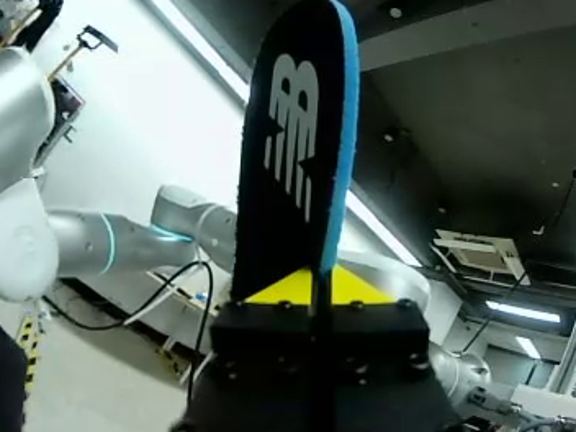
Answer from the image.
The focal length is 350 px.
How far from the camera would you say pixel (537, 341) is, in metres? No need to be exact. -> approx. 4.8m
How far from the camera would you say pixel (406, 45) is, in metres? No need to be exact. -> approx. 2.1m
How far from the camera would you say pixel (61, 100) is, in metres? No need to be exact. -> approx. 2.2m
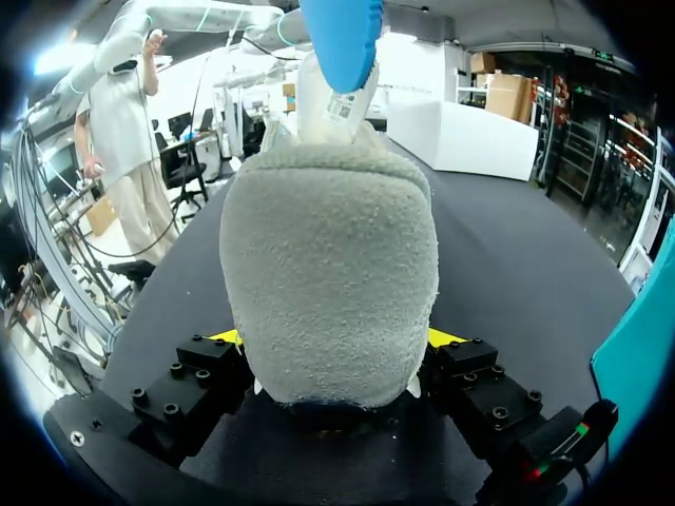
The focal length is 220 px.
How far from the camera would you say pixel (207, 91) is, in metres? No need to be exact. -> approx. 2.7m
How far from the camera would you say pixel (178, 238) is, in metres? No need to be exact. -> approx. 0.2m
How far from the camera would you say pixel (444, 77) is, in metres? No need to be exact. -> approx. 3.2m
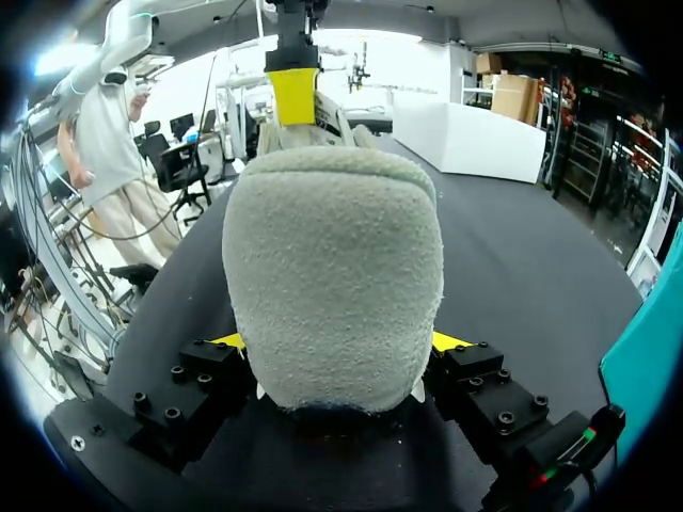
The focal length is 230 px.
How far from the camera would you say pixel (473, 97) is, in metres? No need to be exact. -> approx. 3.4m
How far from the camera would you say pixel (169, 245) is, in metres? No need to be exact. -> approx. 1.0m
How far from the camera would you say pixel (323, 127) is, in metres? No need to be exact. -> approx. 0.1m
